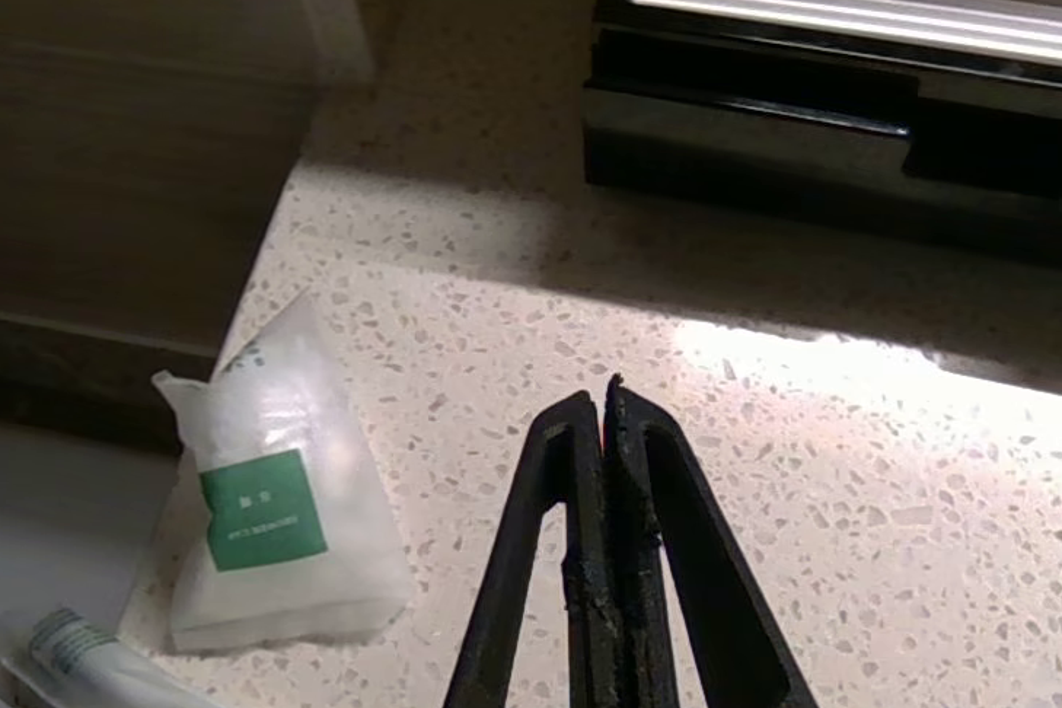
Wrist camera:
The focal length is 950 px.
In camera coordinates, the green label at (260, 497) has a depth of 24 cm.
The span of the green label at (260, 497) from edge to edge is 3 cm.
